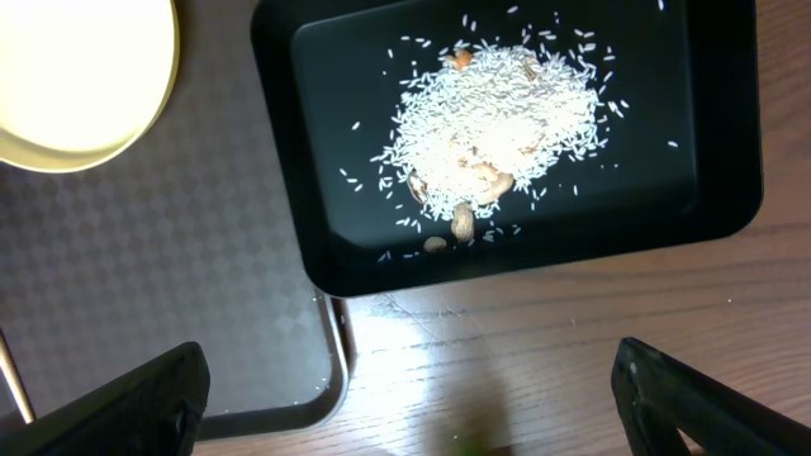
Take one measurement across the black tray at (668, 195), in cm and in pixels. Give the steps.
Real size ≈ 28.2 cm
Edges: (278, 149), (758, 129)
Apparent size = √((758 − 278)² + (149 − 129)²) = 480 px
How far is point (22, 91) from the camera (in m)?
0.288
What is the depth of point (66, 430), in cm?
6.1
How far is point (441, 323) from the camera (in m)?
0.301
